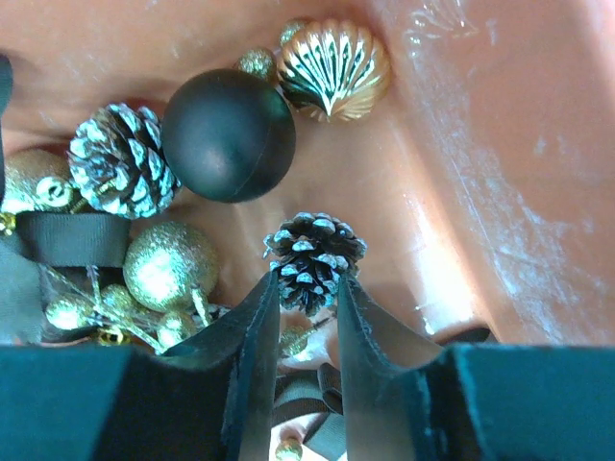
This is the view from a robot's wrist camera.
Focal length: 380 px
The scene depth at point (x=553, y=95) is 67 millimeters.
Point (x=98, y=47) has a depth from the camera of 119 millimeters.
Measured point to point, point (x=54, y=95) and point (x=3, y=126) are 25 millimeters apart.
The distance between the lens and point (x=3, y=126) is 137 millimeters.
Of the two, point (x=54, y=95) and point (x=509, y=161), the one nearest the camera is point (x=509, y=161).
Of point (x=501, y=85) and point (x=212, y=128), the one nearer the lens is point (x=501, y=85).
The direct distance between point (x=212, y=128) and point (x=98, y=47) works out to 45 millimeters.
